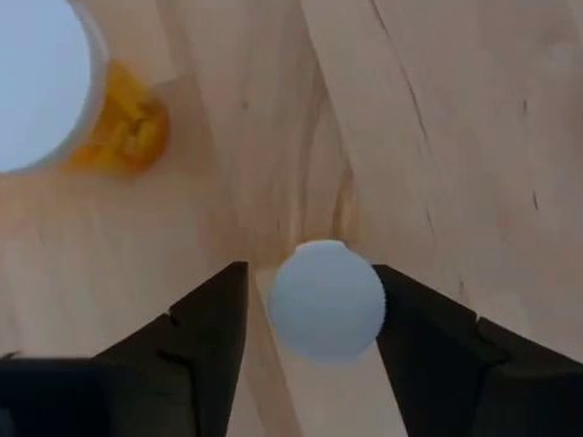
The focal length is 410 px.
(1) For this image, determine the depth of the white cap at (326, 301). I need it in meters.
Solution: Looks like 0.087 meters.
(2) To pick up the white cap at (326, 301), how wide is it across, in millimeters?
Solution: 27 millimeters
